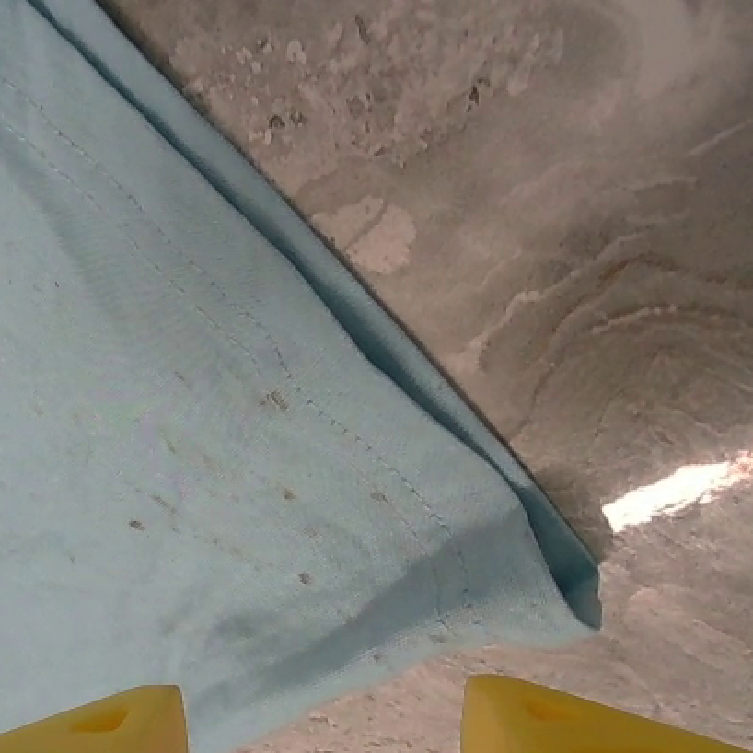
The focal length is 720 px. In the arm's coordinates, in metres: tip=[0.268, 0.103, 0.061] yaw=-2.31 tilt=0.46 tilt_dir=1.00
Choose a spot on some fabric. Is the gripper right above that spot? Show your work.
Fabric: pixel (81, 437)
Spot straight below the gripper: (439, 513)
Gap right in the image ≈ -0.083 m
Gap up in the image ≈ -0.001 m
Image right, in the arm's axes = (cos(yaw), sin(yaw)) = (cos(-2.31), sin(-2.31)) = (-0.674, -0.739)
Image up, in the arm's axes = (-sin(yaw), cos(yaw)) = (0.739, -0.674)
Move = gap right × image right + gap up × image up = -0.083 × (-0.674, -0.739) + (-0.001) × (0.739, -0.674) = (0.055, 0.062) m
Target = tip + move = (0.268, 0.103) + (0.055, 0.062) = (0.323, 0.165) m
Length of the move = √(0.055² + 0.062²) = 0.083 m
Lined up (within 0.02 m)? 0.083 ≥ 0.02, so no
